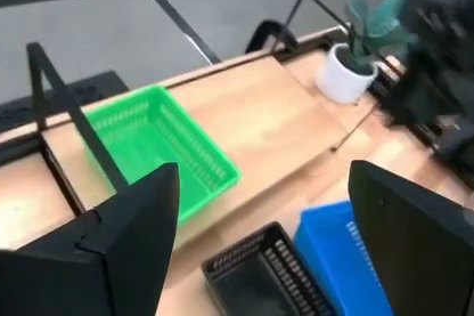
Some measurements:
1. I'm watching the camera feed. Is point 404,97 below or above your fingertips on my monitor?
In the image, point 404,97 is above the fingertips.
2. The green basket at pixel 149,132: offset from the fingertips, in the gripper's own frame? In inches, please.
The gripper should go 4.4 inches left, 4.8 inches down and 12.8 inches forward.
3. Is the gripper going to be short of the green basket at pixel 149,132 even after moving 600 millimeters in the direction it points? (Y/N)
N
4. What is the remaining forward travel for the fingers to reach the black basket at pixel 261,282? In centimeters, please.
Looks like 25.6 centimeters.
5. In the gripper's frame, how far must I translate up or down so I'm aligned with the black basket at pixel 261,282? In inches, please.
For the arm to point straight at the black basket at pixel 261,282, its up/down shift in gripper coordinates is 11.4 inches down.
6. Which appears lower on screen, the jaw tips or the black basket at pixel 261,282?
The black basket at pixel 261,282 is lower in the photo.
